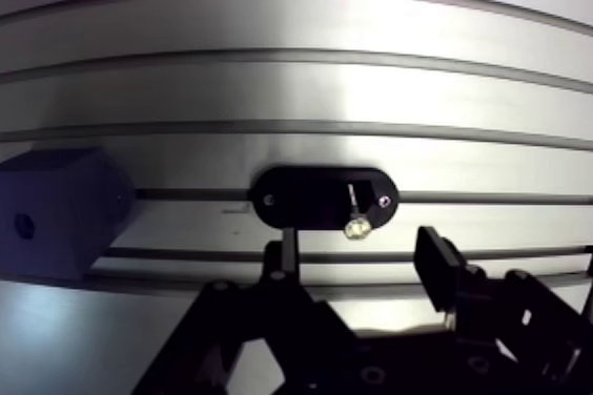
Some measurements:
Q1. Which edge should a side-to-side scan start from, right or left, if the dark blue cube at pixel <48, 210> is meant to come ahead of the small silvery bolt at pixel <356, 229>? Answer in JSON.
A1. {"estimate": "left"}

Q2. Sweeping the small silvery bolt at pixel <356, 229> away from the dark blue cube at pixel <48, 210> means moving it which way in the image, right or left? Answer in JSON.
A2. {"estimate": "right"}

